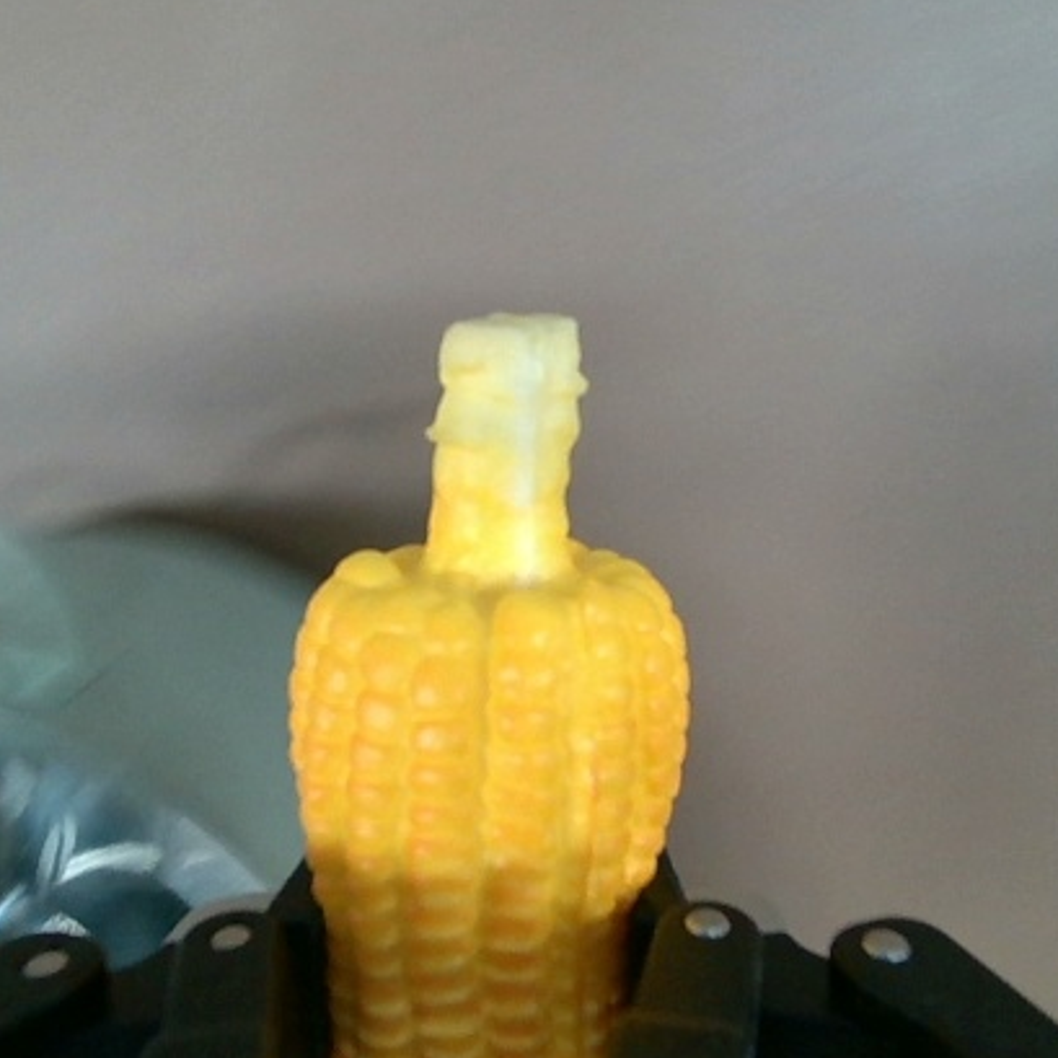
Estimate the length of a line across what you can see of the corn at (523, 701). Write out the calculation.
Real size ≈ 5.0 cm
Endpoints: (293, 701), (686, 701)
Apparent size = 686 − 293 = 393 px
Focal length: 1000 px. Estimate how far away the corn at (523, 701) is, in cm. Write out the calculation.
Distance from the camera = focal length × real size ÷ apparent size = 1000 × 5.0 ÷ 393 = 12.7 cm
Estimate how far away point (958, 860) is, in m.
0.343
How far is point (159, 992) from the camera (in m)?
0.111
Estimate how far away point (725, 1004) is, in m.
0.096
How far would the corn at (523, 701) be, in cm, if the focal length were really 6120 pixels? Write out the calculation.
Distance from the camera = focal length × real size ÷ apparent size = 6120 × 5.0 ÷ 393 = 77.9 cm
